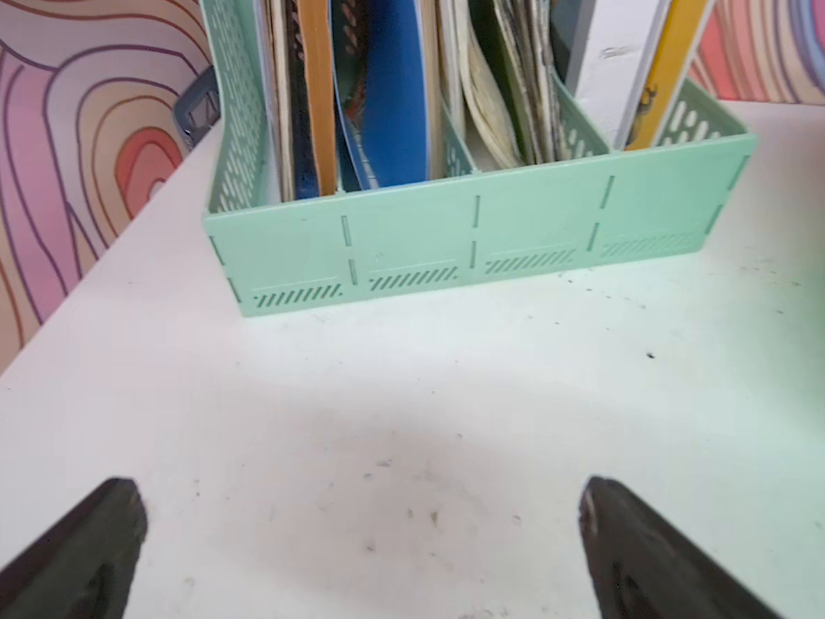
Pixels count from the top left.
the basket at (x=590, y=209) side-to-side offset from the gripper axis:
0.145 metres to the right
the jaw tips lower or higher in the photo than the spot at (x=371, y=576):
higher
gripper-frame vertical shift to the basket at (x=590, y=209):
0.026 metres down
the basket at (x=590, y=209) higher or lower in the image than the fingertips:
higher
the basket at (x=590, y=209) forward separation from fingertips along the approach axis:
0.204 metres
